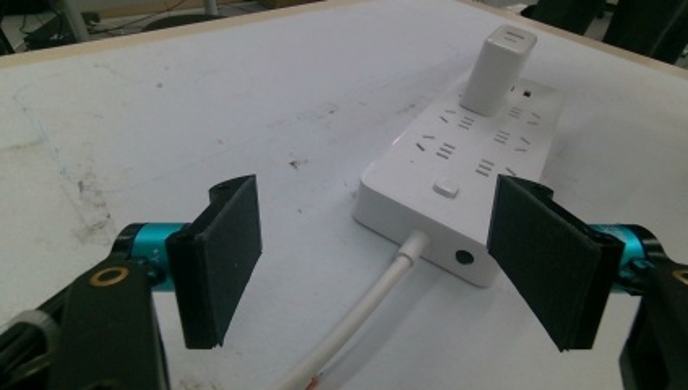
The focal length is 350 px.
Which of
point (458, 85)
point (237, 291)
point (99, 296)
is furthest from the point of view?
point (458, 85)

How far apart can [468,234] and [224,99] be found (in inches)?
8.82

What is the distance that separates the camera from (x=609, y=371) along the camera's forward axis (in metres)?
0.158

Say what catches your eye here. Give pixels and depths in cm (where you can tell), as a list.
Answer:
- charger (500, 69): 23.3 cm
- strip (463, 163): 21.1 cm
- cord (365, 312)

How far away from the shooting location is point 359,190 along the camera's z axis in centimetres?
19.3

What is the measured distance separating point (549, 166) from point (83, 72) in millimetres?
395

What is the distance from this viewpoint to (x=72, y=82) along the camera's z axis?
0.951 feet

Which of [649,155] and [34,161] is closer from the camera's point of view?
[34,161]

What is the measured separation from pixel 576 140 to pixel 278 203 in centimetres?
26.2

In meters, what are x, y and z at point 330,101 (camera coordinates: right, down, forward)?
(-0.012, -0.081, 0.307)

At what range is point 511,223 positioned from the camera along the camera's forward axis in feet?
0.320

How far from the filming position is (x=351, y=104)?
308 mm

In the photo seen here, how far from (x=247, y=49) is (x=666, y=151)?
1.328ft

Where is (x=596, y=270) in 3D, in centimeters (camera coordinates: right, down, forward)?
(4.9, 1.5, 6.8)

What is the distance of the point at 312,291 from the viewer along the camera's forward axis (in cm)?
17.2

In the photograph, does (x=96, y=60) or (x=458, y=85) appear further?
(x=96, y=60)

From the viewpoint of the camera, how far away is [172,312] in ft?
0.515

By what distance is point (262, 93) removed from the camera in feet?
1.005
